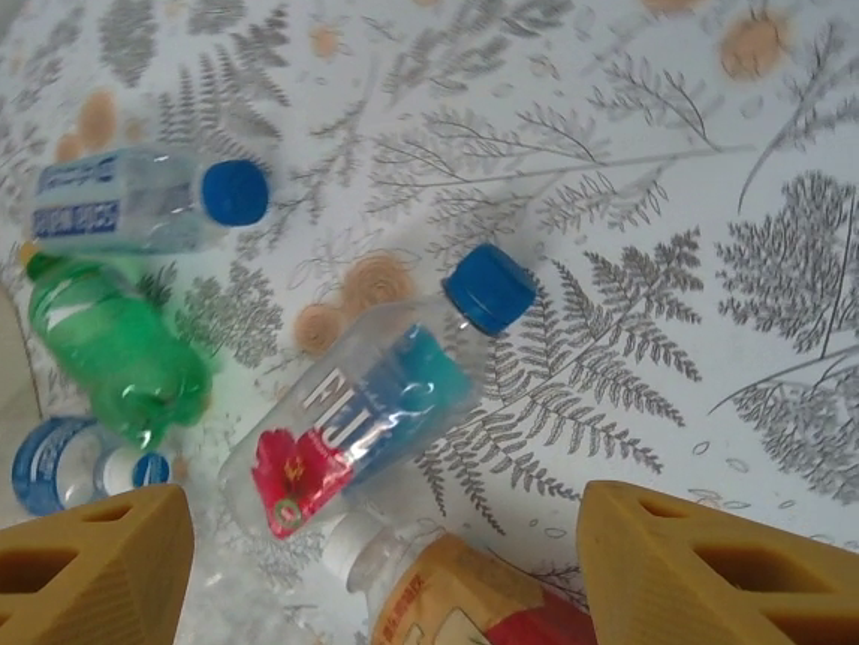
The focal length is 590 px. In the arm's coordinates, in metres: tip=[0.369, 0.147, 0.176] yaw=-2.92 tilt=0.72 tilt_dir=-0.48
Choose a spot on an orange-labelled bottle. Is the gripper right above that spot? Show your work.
Orange-labelled bottle: at (485, 606)
Spot straight below the gripper: (616, 379)
Gap right in the picture ≈ -0.035 m
Gap up in the picture ≈ -0.078 m
Picture right, in the arm's axes = (cos(yaw), sin(yaw)) = (cos(-2.92), sin(-2.92)) = (-0.976, -0.220)
Picture up, in the arm's axes = (-sin(yaw), cos(yaw)) = (0.220, -0.976)
Move = gap right · picture right + gap up · picture up = -0.035 · (-0.976, -0.220) + (-0.078) · (0.220, -0.976) = (0.017, 0.084) m
Target = tip + move = (0.369, 0.147) + (0.017, 0.084) = (0.386, 0.231) m
Distance to move = √(0.017² + 0.084²) = 0.086 m
Lined up (within 0.02 m)? 0.086 ≥ 0.02, so no
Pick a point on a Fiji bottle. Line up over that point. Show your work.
Fiji bottle: at (367, 413)
Spot straight below the gripper: (616, 379)
Gap right in the picture ≈ -0.074 m
Gap up in the picture ≈ -0.010 m
Picture right, in the arm's axes = (cos(yaw), sin(yaw)) = (cos(-2.92), sin(-2.92)) = (-0.976, -0.220)
Picture up, in the arm's axes = (-sin(yaw), cos(yaw)) = (0.220, -0.976)
Move = gap right · picture right + gap up · picture up = -0.074 · (-0.976, -0.220) + (-0.010) · (0.220, -0.976) = (0.070, 0.026) m
Target = tip + move = (0.369, 0.147) + (0.070, 0.026) = (0.439, 0.173) m
Distance to move = √(0.070² + 0.026²) = 0.075 m
Lined up before the move (within 0.02 m)? 0.075 ≥ 0.02, so no
